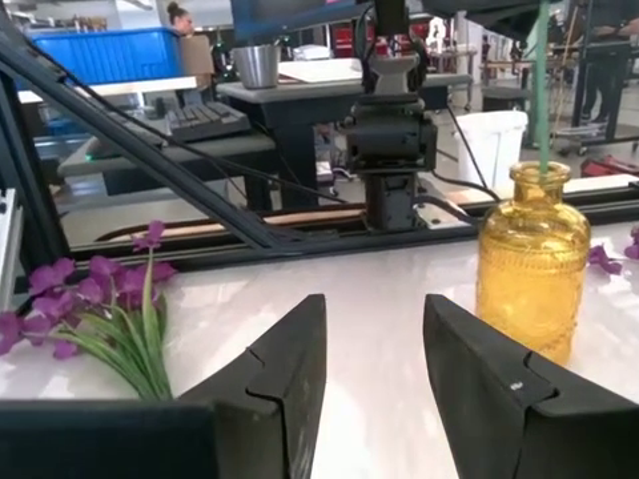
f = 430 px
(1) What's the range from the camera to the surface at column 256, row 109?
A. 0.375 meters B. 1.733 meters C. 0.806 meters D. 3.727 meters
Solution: C.
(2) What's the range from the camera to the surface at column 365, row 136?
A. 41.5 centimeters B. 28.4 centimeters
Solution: A.
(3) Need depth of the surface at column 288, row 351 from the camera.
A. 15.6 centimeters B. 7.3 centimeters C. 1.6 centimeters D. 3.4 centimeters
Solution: B.
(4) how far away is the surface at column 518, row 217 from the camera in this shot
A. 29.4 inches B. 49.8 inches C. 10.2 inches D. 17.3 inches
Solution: C.
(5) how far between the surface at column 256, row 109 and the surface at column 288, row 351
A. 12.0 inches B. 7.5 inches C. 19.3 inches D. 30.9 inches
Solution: D.
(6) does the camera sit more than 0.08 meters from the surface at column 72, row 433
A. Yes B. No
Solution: B.
